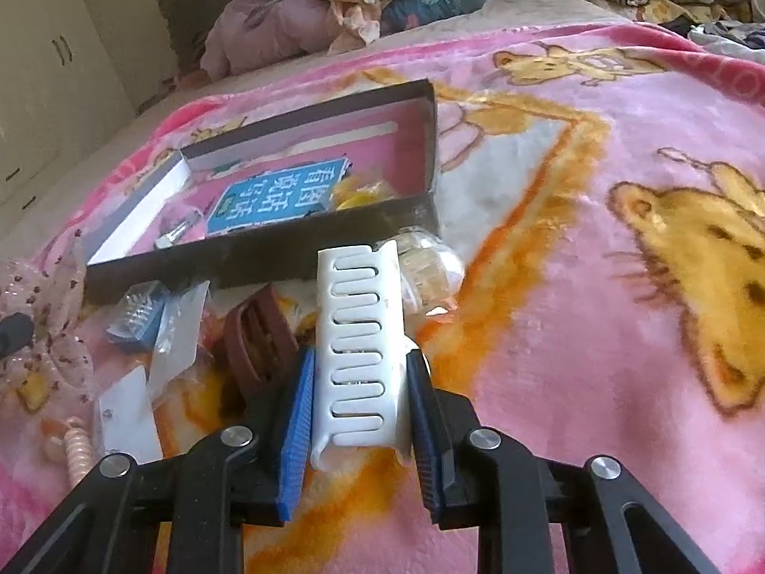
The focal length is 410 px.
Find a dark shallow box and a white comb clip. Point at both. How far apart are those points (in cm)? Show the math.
Dark shallow box: pixel (281, 250), depth: about 22.3 cm
White comb clip: pixel (361, 343), depth: about 11.3 cm
Difference across the image: about 5.3 cm
Depth difference = 22.3 - 11.3 = 11.0 cm
Straight-line distance = sqrt(difference across the image^2 + depth difference^2) = sqrt(5.3^2 + 11.0^2) = 12.2 cm
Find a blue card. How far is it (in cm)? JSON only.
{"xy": [288, 194], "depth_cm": 32.2}
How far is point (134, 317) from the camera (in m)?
0.220
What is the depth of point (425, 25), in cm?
101.5
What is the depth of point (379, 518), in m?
0.119
